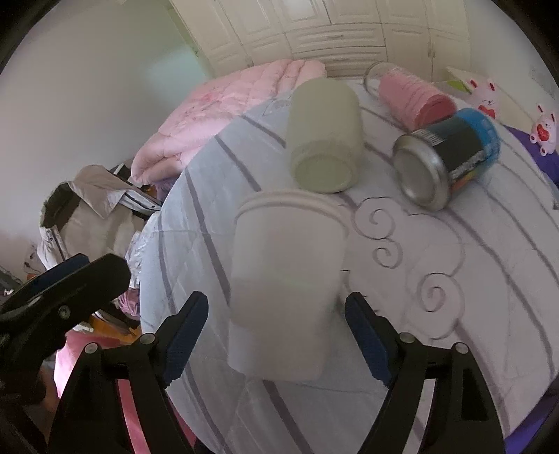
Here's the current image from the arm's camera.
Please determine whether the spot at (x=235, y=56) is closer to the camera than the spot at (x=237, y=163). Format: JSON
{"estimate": false}
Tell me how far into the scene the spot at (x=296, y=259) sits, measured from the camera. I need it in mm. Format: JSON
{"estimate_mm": 103}
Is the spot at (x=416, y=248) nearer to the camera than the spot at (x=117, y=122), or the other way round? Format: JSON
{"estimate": "spot at (x=416, y=248)"}
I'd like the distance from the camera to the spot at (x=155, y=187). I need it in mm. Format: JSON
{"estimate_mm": 1130}
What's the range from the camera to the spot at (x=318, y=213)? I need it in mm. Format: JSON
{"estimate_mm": 106}
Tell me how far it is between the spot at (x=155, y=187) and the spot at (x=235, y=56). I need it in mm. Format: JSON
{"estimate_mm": 1375}
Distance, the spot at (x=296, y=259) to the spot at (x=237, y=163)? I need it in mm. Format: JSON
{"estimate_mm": 191}
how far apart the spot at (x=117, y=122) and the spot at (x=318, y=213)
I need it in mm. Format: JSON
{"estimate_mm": 2811}
